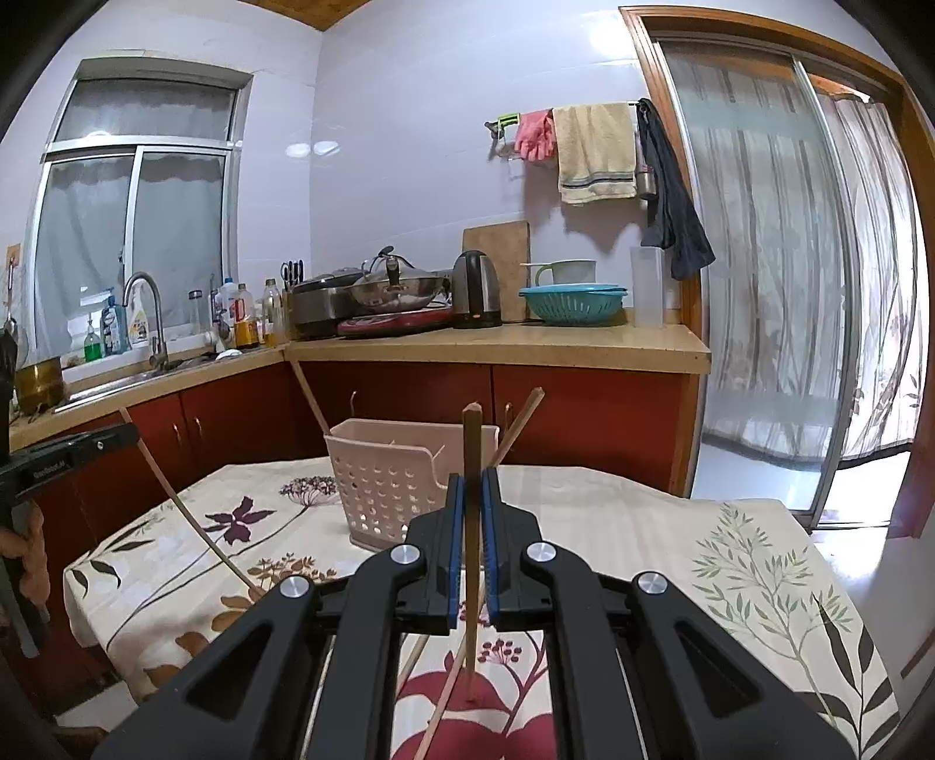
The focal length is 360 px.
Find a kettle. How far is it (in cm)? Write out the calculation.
Position in the image: (475, 289)
Edges: (452, 290), (498, 288)
Apparent span = sqrt((498 - 452)**2 + (290 - 288)**2) = 46 px
Actual span ~ 13.7 cm
Distance from the camera = focal length * actual span / apparent span = 360 * 13.7 / 46 = 107.2 cm
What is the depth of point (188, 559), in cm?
32.9
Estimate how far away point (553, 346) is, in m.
0.61
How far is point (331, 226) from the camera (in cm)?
156.8
